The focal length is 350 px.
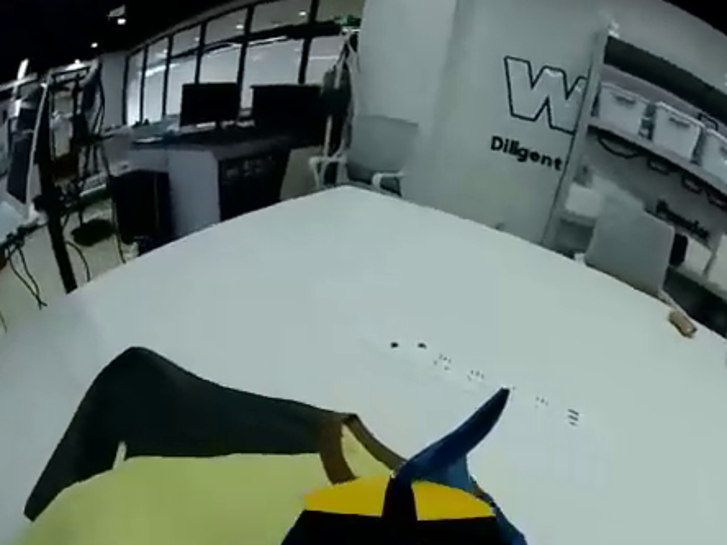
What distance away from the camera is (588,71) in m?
1.70

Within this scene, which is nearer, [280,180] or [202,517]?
[202,517]

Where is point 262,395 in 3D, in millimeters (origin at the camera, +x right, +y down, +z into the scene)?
(-99, 116, 310)

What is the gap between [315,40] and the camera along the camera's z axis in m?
3.05

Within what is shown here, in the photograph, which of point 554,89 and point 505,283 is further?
point 554,89

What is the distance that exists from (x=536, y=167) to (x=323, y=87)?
1617 mm

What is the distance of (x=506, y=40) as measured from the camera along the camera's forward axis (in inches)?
75.05

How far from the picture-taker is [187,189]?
79.01 inches

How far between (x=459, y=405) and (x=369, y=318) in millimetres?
168

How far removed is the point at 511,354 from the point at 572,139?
7.293ft

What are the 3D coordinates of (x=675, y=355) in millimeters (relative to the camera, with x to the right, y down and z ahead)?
(595, 135, 447)

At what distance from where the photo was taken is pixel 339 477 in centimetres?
23.7

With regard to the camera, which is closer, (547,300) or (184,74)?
(547,300)

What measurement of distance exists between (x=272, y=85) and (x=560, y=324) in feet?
11.51

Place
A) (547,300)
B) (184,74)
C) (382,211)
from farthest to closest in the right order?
(184,74) > (382,211) > (547,300)

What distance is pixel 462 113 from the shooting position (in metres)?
2.27

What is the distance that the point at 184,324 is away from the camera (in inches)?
15.39

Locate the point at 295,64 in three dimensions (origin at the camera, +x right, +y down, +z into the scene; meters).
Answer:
(-0.770, -2.295, 3.243)

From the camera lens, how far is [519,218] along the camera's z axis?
7.603ft

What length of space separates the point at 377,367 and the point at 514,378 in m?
0.17

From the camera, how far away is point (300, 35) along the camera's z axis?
10.138 feet

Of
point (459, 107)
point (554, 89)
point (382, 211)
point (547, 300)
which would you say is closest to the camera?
point (547, 300)

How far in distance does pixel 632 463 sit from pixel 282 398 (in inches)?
15.25
